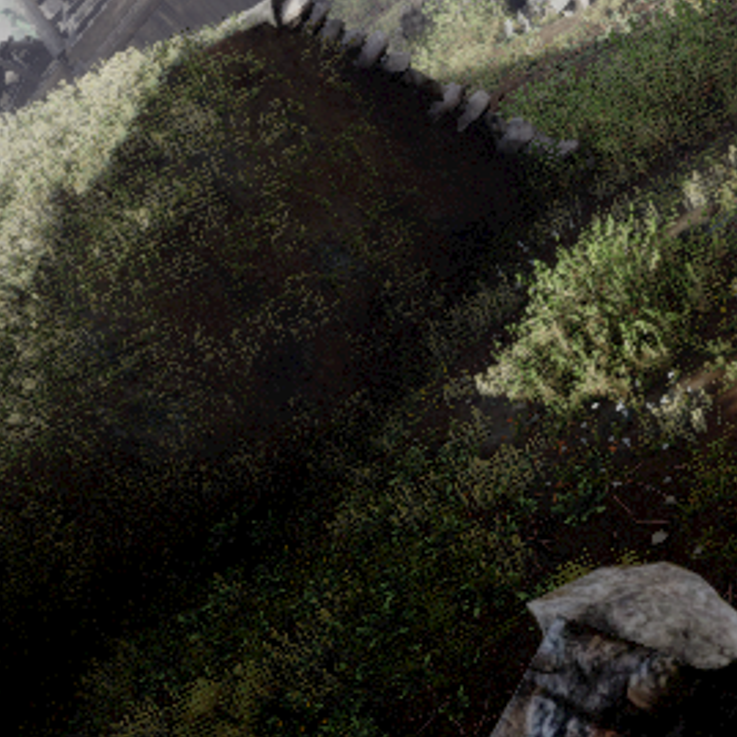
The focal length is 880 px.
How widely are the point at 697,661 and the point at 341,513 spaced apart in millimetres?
5189

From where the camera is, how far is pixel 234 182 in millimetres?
8154

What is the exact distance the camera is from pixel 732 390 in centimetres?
556

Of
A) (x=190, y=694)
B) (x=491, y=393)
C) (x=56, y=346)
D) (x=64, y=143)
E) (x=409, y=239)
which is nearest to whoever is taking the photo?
(x=190, y=694)

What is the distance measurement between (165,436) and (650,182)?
4.91m

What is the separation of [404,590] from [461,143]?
4.81 metres

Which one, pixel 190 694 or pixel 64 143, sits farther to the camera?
pixel 64 143

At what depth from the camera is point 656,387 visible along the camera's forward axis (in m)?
6.02

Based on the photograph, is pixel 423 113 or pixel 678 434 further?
pixel 423 113

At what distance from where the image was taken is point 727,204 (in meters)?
6.99

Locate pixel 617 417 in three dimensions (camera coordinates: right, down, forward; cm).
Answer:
(175, 35, 601)

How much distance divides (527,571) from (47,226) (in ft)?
17.1

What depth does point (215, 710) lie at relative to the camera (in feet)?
18.5

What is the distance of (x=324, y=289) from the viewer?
318 inches

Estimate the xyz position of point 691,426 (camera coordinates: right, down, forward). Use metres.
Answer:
(2.12, 0.37, 5.54)

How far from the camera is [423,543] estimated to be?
5.93 meters

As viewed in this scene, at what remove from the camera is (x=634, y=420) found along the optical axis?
5.89 metres

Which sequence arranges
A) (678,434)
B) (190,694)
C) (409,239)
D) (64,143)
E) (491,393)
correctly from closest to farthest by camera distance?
(678,434), (190,694), (491,393), (409,239), (64,143)

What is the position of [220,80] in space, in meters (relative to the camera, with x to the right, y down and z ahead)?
(-1.18, -2.34, 8.26)

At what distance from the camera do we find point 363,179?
8356 millimetres

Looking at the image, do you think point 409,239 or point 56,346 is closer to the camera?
point 56,346

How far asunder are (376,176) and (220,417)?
2599 millimetres

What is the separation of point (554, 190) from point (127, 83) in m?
4.00
